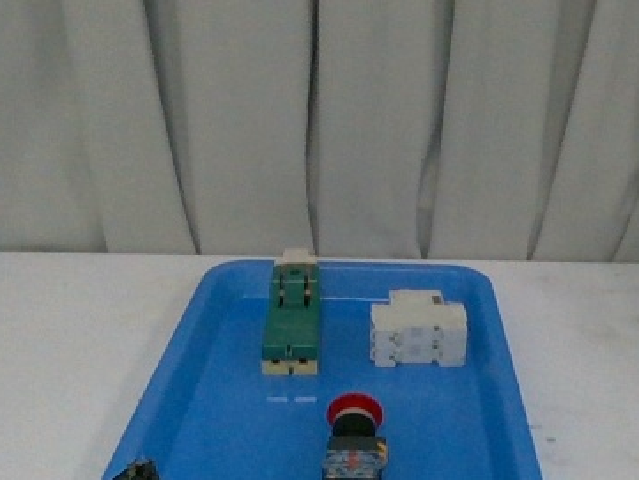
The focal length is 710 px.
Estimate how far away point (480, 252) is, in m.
0.735
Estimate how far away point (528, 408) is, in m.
0.538
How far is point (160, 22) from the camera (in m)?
0.603
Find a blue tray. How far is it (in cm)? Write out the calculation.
Pixel: (236, 436)
Opposite edges: (144, 393), (521, 402)
Size in the image = sqrt((521 - 144)^2 + (402 - 393)^2) = 377 px
Real size ≈ 26.3 cm
Depth = focal length * real size / size in the image = 710 * 26.3 / 377 = 49.5 cm
